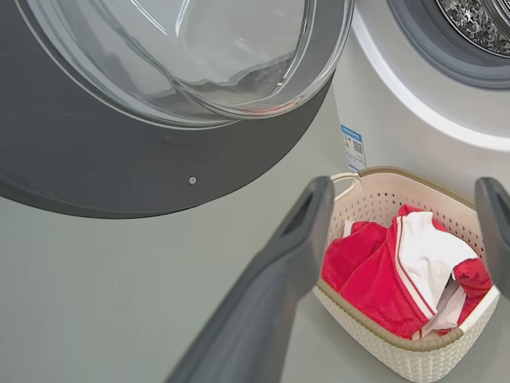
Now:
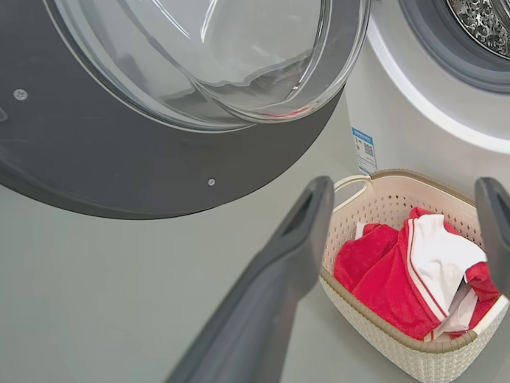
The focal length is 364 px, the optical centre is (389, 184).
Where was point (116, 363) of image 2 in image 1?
[100, 365]
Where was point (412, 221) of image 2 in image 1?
[400, 219]
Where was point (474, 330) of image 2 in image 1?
[460, 328]
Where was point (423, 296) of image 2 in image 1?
[411, 294]
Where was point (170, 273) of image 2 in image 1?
[156, 273]
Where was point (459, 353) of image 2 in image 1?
[446, 351]
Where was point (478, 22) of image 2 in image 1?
[467, 18]
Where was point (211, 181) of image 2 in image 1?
[193, 179]
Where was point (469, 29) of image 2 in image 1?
[458, 25]
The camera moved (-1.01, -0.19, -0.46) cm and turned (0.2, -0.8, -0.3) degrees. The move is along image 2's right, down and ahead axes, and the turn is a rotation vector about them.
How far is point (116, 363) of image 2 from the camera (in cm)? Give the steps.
Match in image 1: (100, 365)
Lens distortion: too large to triangulate
Depth ≈ 50.4 cm
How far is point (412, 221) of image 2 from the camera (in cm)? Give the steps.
Match in image 1: (400, 219)
Lens distortion: small
Corrected for the turn = (400, 219) rotated by (-0.2, 0.8, 0.3) degrees = (405, 220)
Parallax in x = 405 − 412 = -7 px, too small to triangulate
Depth ≈ 54.4 cm
